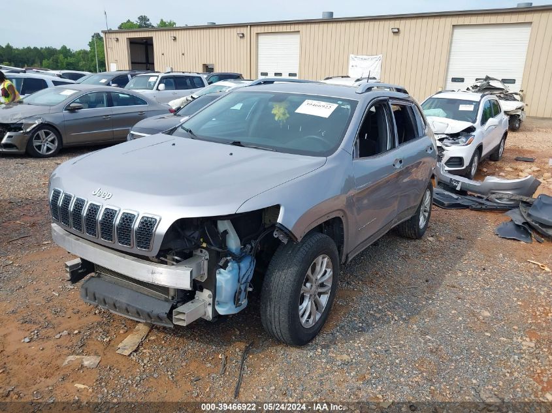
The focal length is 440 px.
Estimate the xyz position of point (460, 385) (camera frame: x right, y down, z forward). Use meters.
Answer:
(1.26, 1.22, 3.03)

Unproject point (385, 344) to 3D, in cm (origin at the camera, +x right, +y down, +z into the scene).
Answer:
(85, 107, 342)

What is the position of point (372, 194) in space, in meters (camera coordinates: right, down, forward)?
(0.85, -0.11, 3.91)

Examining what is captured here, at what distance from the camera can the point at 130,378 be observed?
2879 mm

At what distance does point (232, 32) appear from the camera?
90.4ft

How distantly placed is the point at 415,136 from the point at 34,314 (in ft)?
13.9

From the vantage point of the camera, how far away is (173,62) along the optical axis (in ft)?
101

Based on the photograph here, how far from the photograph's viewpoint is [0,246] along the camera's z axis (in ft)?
15.5

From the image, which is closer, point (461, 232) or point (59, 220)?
point (59, 220)

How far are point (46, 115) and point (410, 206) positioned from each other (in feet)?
25.8

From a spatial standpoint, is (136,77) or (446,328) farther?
(136,77)

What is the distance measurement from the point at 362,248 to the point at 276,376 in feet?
5.22

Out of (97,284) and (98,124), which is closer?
(97,284)

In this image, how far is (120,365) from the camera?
9.82ft

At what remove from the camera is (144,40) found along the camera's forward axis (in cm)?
3412

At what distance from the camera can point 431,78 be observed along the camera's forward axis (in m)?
22.2

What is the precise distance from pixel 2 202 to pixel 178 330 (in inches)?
171

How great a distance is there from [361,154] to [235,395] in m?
2.20

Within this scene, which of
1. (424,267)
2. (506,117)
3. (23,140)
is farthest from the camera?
(506,117)

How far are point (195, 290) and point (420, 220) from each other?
3.70 metres

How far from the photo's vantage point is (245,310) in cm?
372

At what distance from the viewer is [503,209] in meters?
7.32

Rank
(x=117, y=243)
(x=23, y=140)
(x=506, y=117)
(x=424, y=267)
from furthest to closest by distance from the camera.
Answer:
(x=506, y=117) > (x=23, y=140) > (x=424, y=267) > (x=117, y=243)
